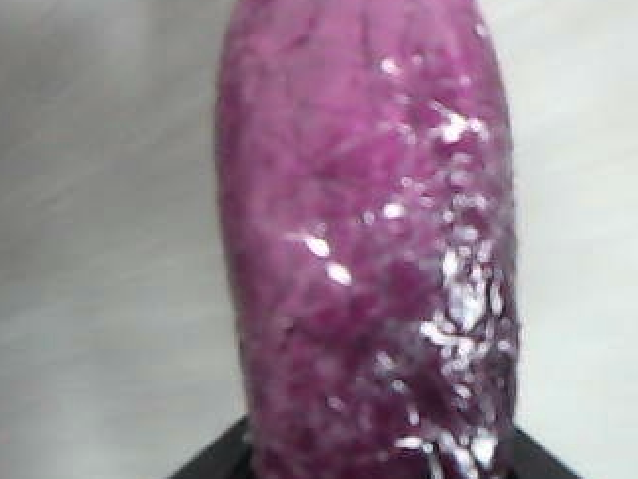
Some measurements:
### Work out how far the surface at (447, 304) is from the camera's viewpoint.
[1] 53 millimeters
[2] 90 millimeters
2

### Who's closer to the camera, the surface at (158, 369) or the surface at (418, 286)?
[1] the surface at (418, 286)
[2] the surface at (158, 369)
1

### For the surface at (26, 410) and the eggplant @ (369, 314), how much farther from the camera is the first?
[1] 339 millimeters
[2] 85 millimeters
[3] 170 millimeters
2

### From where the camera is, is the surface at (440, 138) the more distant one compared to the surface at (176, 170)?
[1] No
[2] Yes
1

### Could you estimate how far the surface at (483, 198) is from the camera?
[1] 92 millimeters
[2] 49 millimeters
1

